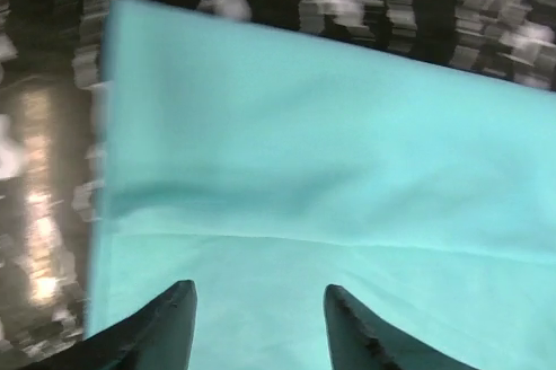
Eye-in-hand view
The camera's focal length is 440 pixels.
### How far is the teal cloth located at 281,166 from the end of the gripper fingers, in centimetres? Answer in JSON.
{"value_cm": 11.2}

